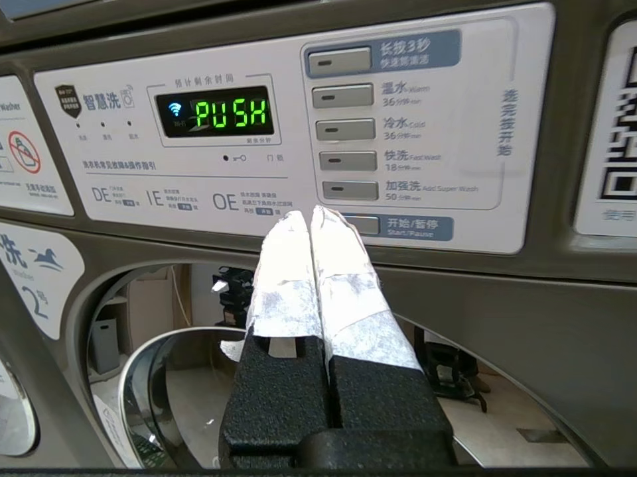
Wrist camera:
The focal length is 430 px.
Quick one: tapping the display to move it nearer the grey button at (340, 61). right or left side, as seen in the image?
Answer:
left
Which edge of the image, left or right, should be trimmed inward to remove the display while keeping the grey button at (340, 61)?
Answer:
left
